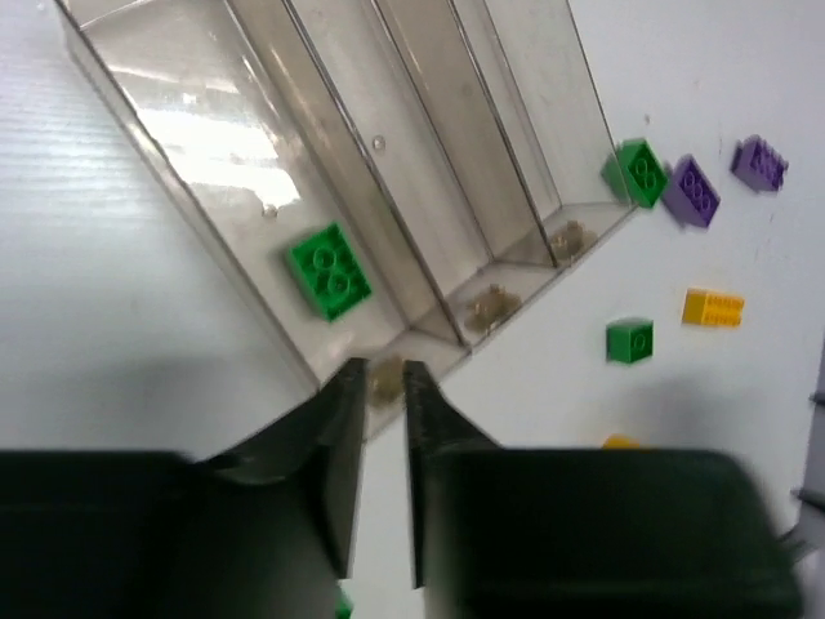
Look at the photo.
<question>With image rows numbered from the top starting at zero, is the row number of the green studded plastic brick at pixel (x=325, y=267) larger than that of the green lego at pixel (x=634, y=167)?
1: no
2: yes</question>
<answer>2: yes</answer>
<question>To line up the gripper with the green lego at pixel (x=634, y=167), which way, right or left, should the green lego at pixel (x=634, y=167) be moved in the camera's view?
1: left
2: right</question>
<answer>1: left</answer>
<question>Taking horizontal pixel position as a number rising toward the right, does the rectangular lego at pixel (x=709, y=308) score lower than the green studded plastic brick at pixel (x=325, y=267)?
1: no
2: yes</question>
<answer>1: no</answer>
<question>Using pixel coordinates with the origin at the top-left corner, does the green lego at pixel (x=634, y=167) have a larger x value than the green studded plastic brick at pixel (x=325, y=267)?
1: yes
2: no</question>
<answer>1: yes</answer>
<question>If this photo were turned upside down, which would then appear lower in it: the green lego at pixel (x=634, y=167) or the rectangular lego at pixel (x=709, y=308)?
1: the rectangular lego
2: the green lego</question>
<answer>2: the green lego</answer>
